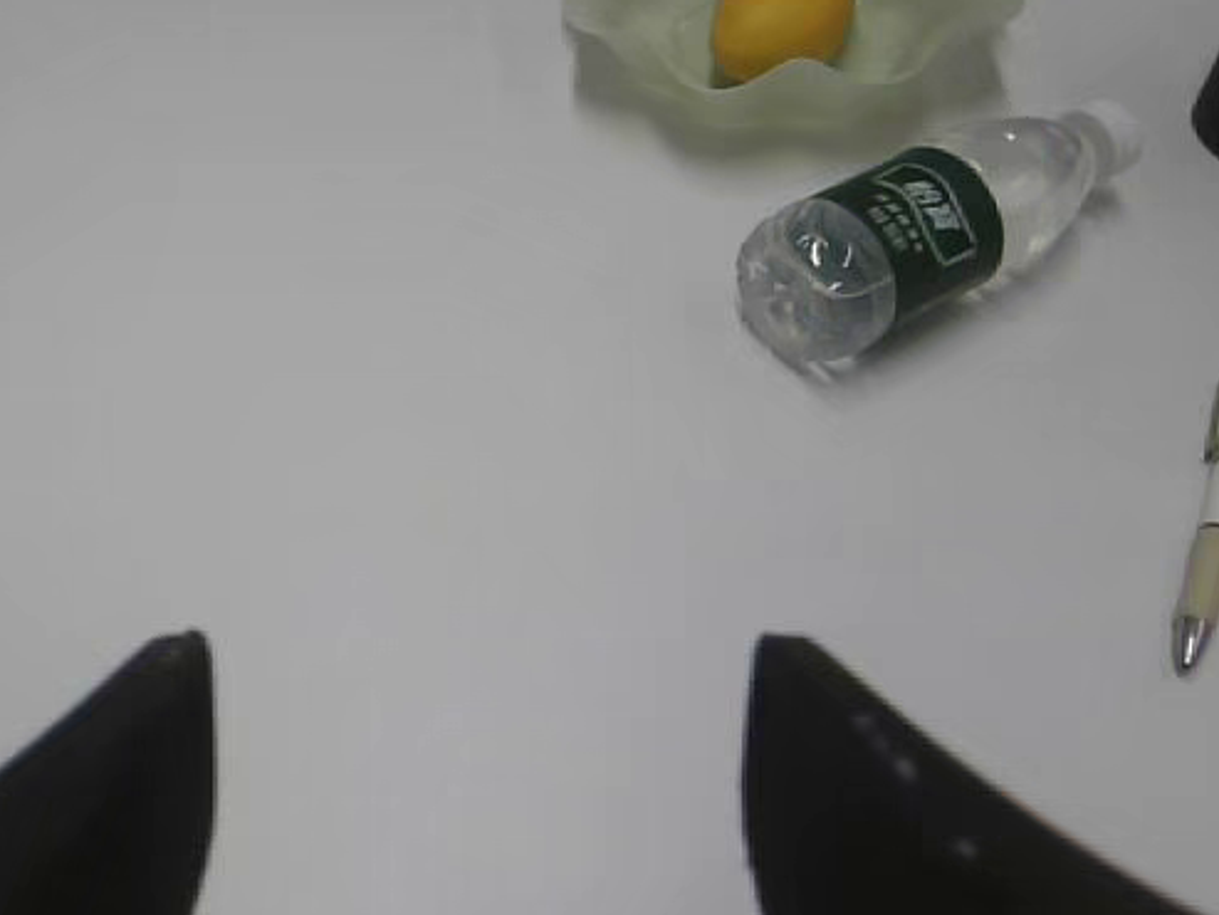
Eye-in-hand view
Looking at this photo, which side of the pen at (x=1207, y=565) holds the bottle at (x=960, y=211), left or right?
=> left
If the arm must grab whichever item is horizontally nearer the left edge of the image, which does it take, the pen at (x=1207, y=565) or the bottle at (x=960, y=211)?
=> the bottle
